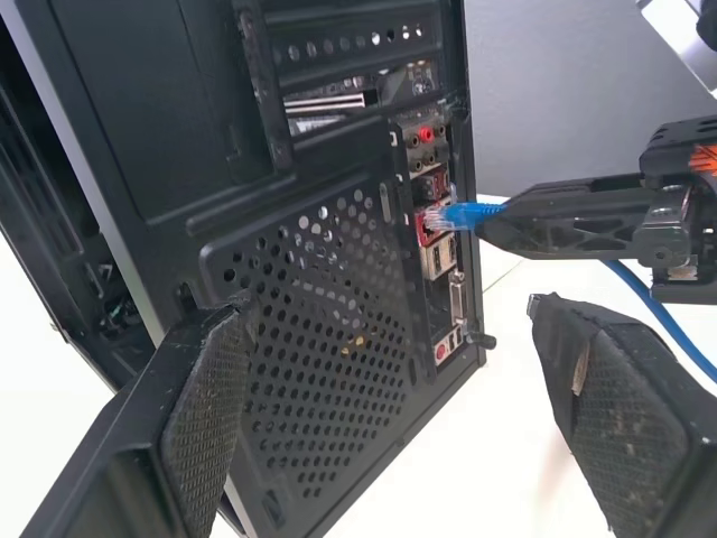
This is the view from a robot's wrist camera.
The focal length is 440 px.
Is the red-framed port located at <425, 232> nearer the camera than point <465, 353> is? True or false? True
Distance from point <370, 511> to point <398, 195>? 166 mm
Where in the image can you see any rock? Not in frame
